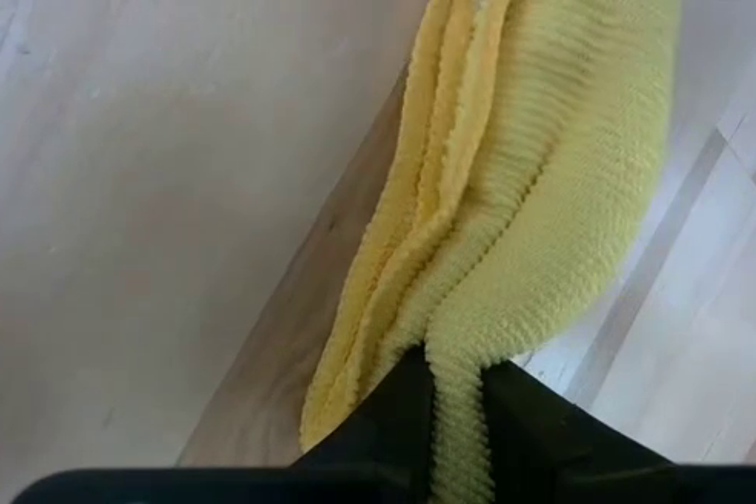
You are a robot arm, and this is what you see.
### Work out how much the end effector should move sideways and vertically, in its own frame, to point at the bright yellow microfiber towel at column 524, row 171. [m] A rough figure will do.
0.02 right / 0.04 up

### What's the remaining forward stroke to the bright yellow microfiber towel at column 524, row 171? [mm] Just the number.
18

